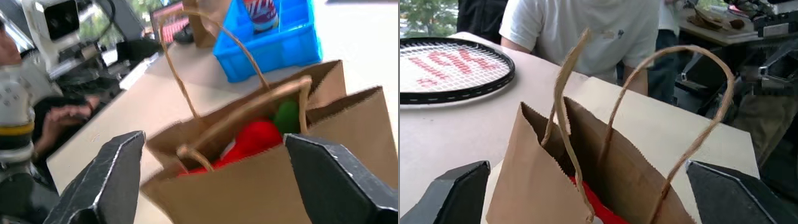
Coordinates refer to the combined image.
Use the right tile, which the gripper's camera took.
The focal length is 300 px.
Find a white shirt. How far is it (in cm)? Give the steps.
Location: (583, 12)
Endpoints: (500, 29), (657, 29)
Size in pixels = 657 - 500 = 157 px
Actual size ≈ 48.7 cm
Depth = focal length · actual size / size in pixels = 300 · 48.7 / 157 = 93.1 cm
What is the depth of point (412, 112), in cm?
45.8
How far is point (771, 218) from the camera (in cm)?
6.6
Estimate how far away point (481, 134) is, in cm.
45.5
